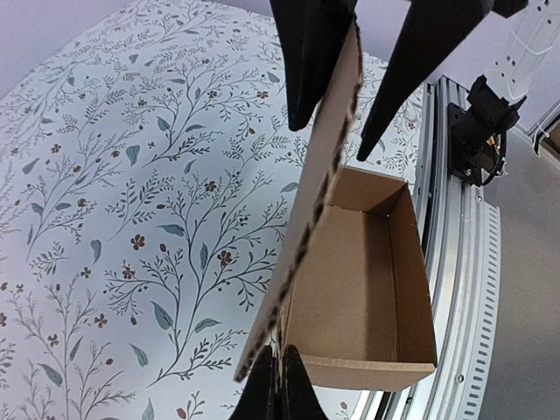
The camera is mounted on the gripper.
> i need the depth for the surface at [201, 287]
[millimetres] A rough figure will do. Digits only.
284
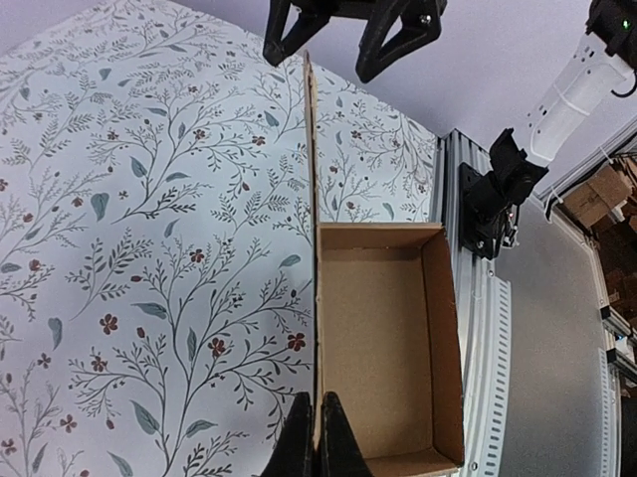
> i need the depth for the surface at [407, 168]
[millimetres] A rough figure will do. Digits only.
511
